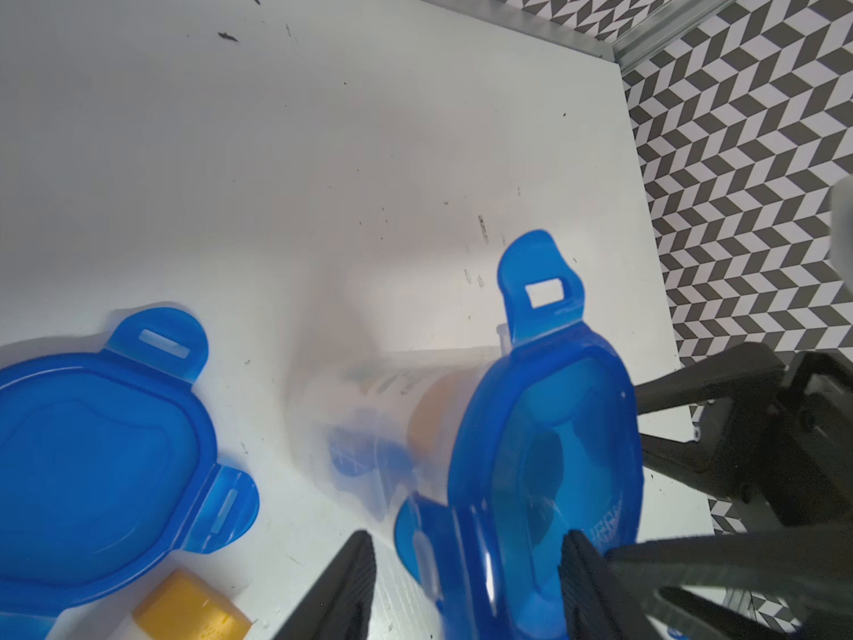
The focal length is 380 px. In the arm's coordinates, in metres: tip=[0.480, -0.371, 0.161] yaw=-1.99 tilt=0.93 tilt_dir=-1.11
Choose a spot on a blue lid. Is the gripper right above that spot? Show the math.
Blue lid: pixel (57, 476)
Where the gripper would land: (451, 540)
Gap right in the picture ~ -0.083 m
Gap up in the picture ~ 0.008 m
Picture right, in the arm's axes = (cos(yaw), sin(yaw)) = (cos(-1.99), sin(-1.99)) = (-0.407, -0.913)
Picture up, in the arm's axes = (-sin(yaw), cos(yaw)) = (0.913, -0.407)
Move = gap right * picture right + gap up * picture up = -0.083 * (-0.407, -0.913) + 0.008 * (0.913, -0.407) = (0.041, 0.073) m
Goal = tip + move = (0.480, -0.371) + (0.041, 0.073) = (0.521, -0.298) m
Distance to move = sqrt(0.041**2 + 0.073**2) = 0.084 m
Lined up (within 0.02 m)? 0.084 >= 0.02, so no
